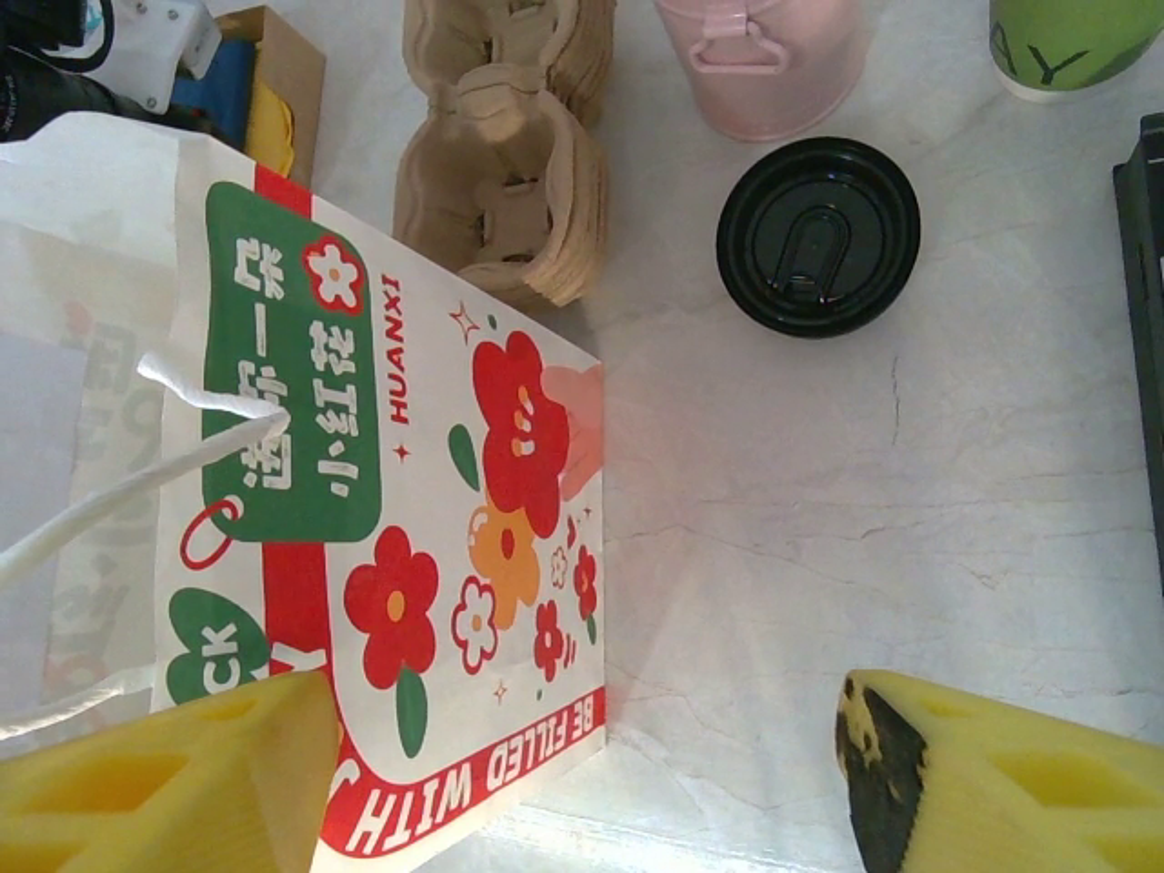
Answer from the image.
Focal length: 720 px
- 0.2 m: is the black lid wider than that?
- No.
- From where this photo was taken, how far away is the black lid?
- 0.344 m.
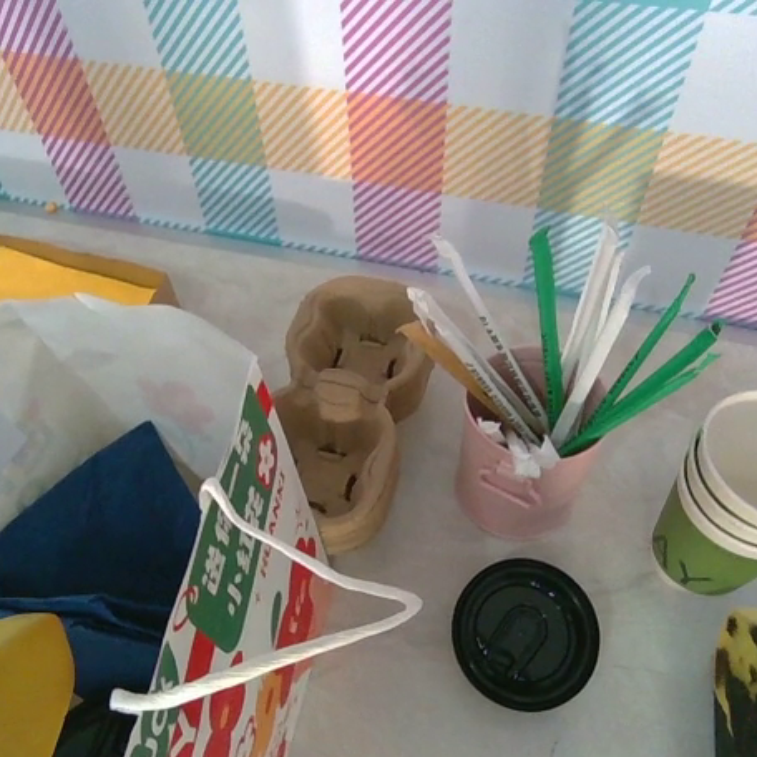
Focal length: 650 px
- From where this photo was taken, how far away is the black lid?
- 0.419 m.
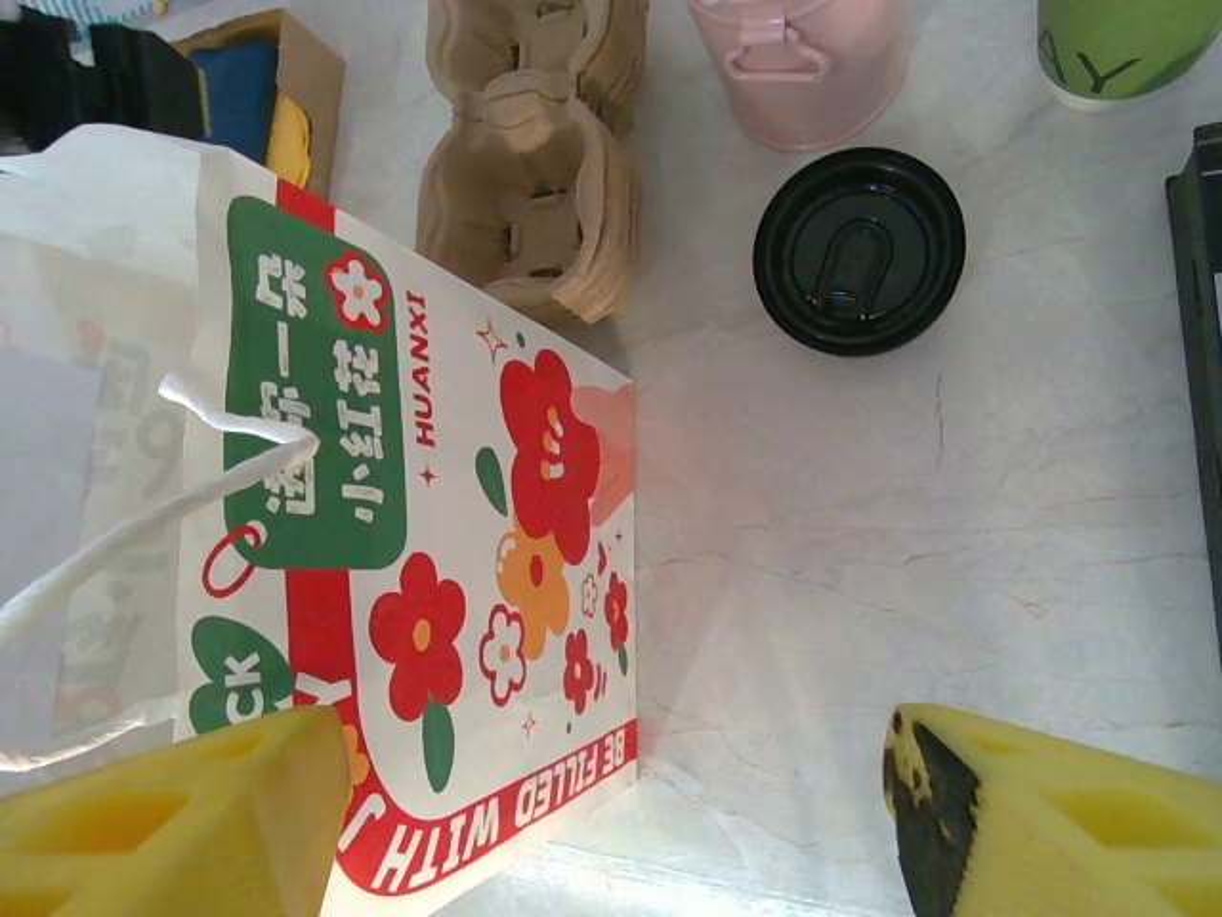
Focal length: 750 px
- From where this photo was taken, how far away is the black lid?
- 0.346 m.
